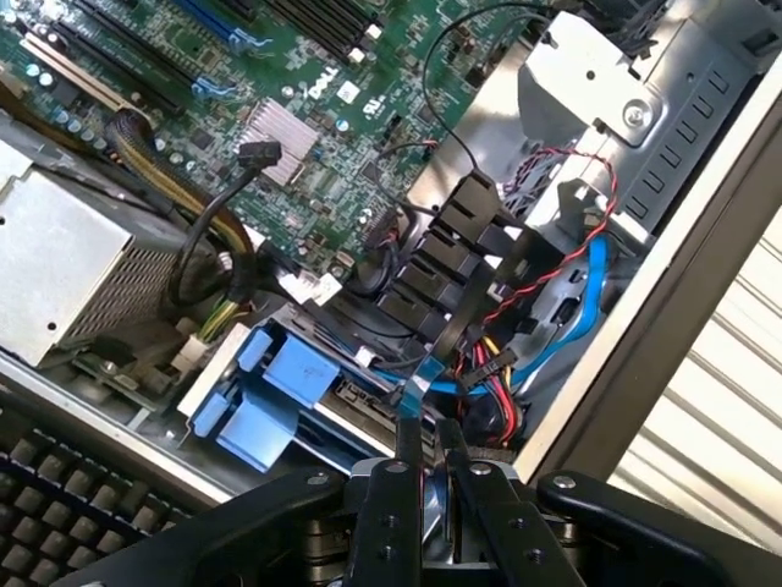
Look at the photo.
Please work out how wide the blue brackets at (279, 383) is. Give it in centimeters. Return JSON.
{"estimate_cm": 2.6}
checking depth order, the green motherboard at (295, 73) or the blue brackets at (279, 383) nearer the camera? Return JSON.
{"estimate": "blue brackets"}
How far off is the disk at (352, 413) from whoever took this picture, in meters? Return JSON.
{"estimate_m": 0.214}
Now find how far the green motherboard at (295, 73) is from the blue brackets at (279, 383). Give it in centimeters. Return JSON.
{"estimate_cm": 23.6}
